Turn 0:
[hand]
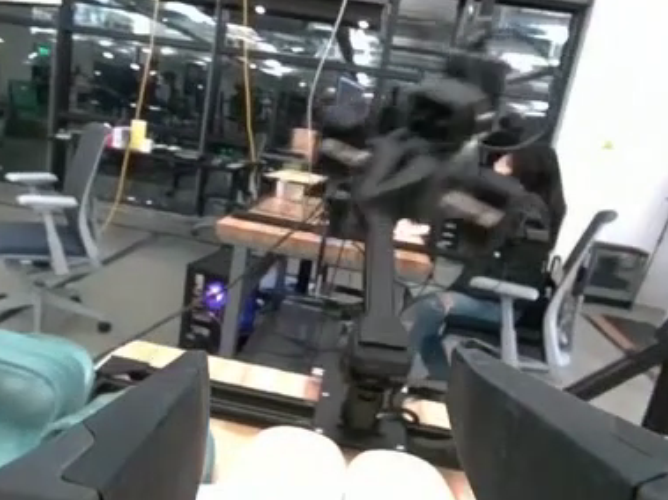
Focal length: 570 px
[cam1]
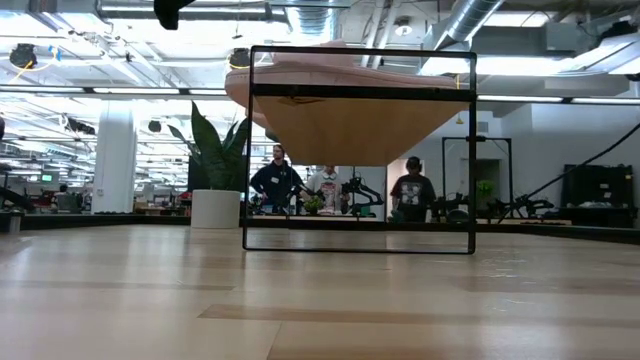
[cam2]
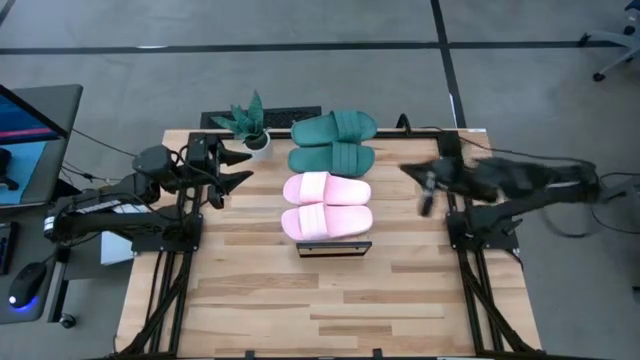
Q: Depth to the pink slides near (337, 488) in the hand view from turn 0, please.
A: Its depth is about 1.3 feet.
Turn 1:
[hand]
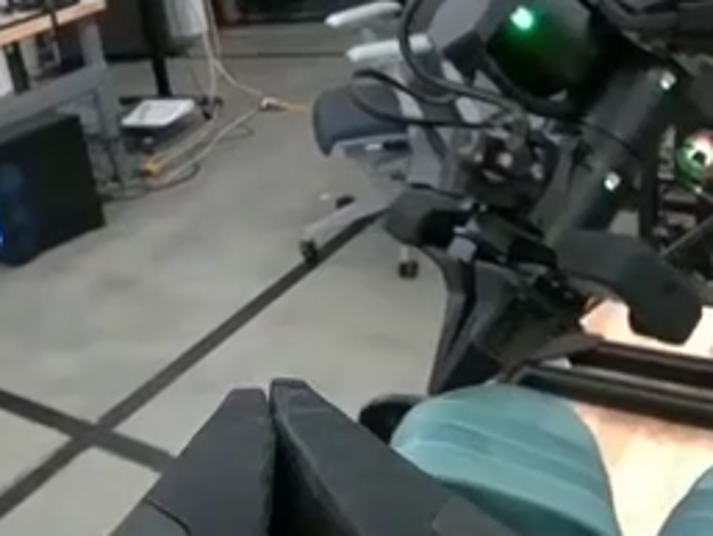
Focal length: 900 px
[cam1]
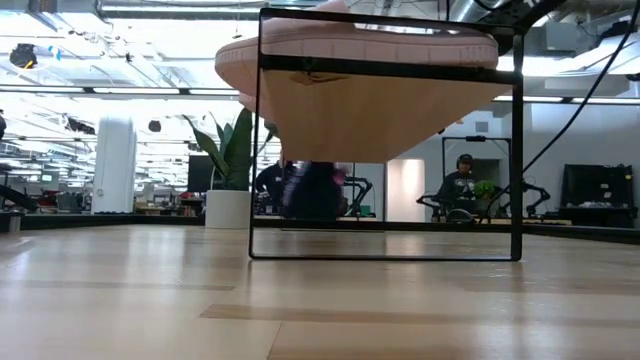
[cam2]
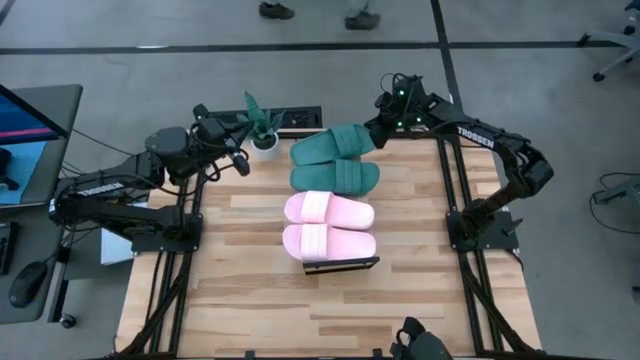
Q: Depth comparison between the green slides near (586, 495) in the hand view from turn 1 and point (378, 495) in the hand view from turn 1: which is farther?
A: Probably the green slides near (586, 495) in the hand view from turn 1.
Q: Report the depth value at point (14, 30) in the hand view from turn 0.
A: That's 15.2 feet.
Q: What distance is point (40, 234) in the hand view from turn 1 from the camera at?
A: Its depth is about 11.4 feet.
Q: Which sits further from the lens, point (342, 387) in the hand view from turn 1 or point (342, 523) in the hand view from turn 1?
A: My answer is point (342, 387) in the hand view from turn 1.
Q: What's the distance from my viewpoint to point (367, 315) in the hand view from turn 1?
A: The depth is 9.1 feet.
